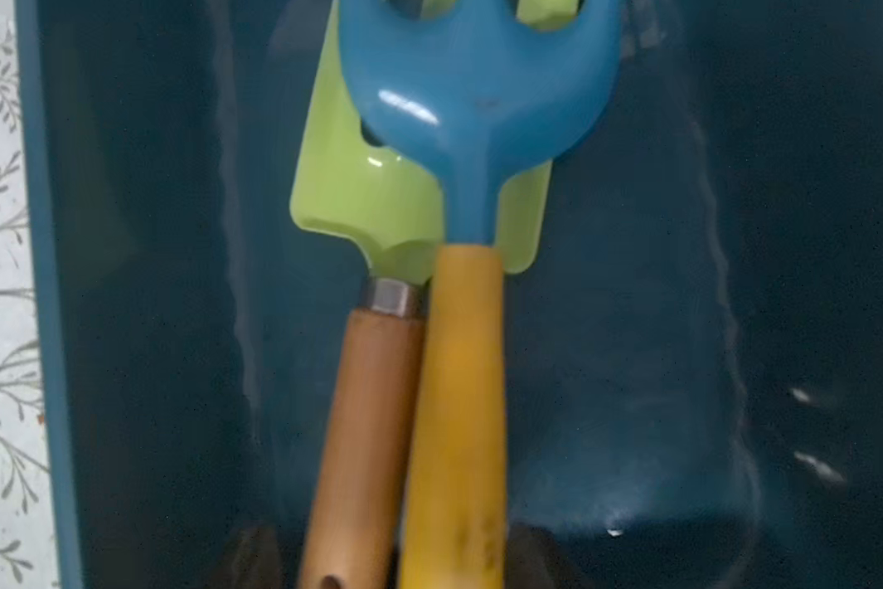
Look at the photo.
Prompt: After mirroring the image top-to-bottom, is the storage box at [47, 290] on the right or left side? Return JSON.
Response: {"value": "left"}

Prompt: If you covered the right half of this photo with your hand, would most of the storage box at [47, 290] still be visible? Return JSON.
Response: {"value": "yes"}

